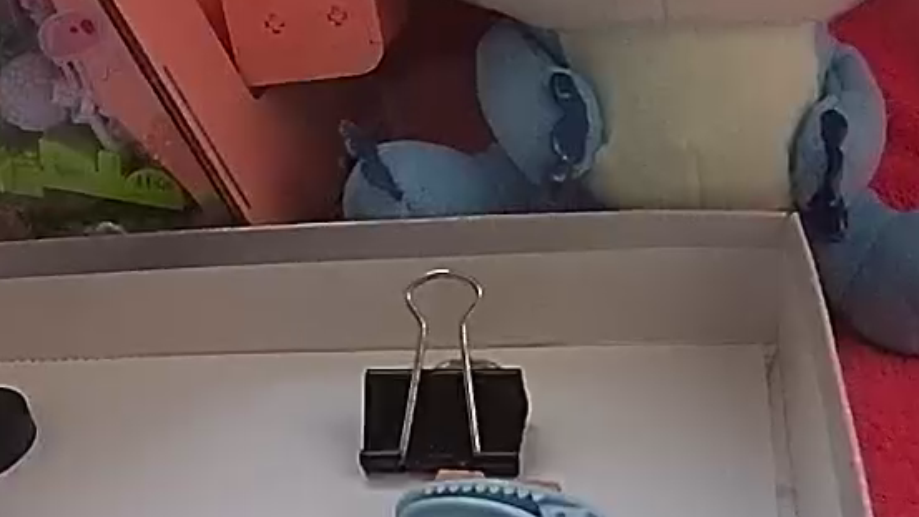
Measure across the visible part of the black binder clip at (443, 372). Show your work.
Physical size: about 3.2 cm
Edges: (368, 370), (521, 375)
Apparent size = sqrt((521 - 368)^2 + (375 - 370)^2) = 153 px
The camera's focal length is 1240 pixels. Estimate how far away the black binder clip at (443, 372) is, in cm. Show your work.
Depth = focal length * physical size / apparent size = 1240 * 3.2 / 153 = 25.9 cm
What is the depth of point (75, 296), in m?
0.302
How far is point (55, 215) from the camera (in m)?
0.309
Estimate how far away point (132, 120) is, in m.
0.286
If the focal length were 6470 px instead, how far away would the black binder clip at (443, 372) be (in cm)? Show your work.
Depth = focal length * physical size / apparent size = 6470 * 3.2 / 153 = 135.3 cm
